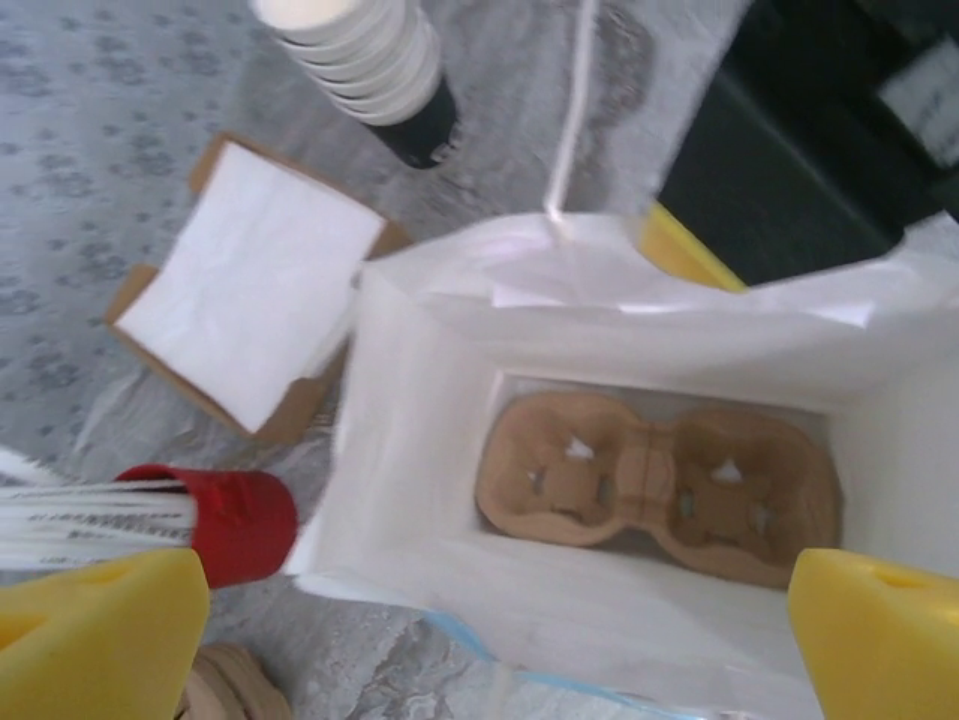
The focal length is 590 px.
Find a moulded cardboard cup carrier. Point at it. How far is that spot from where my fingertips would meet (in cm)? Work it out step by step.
Where the fingertips would meet: pixel (495, 582), depth ≈ 9.3 cm
Moulded cardboard cup carrier: pixel (652, 486), depth ≈ 37.0 cm
Ahead = object depth − fingertip depth = 37.0 − 9.3 = 27.7 cm
Right of the fingertips ≈ 10.3 cm
Down from the fingertips ≈ 4.4 cm
Total distance = √(ahead² + right² + down²) = √(27.7² + 10.3² + 4.4²) = 29.9 cm
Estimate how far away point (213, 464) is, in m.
0.528
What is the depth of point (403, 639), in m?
0.445
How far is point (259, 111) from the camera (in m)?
0.601
